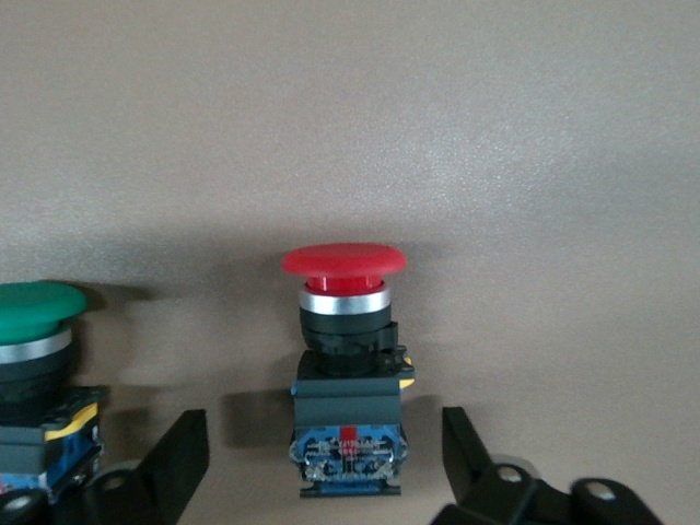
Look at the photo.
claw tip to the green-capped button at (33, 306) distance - 4 inches
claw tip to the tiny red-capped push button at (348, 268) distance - 3 inches
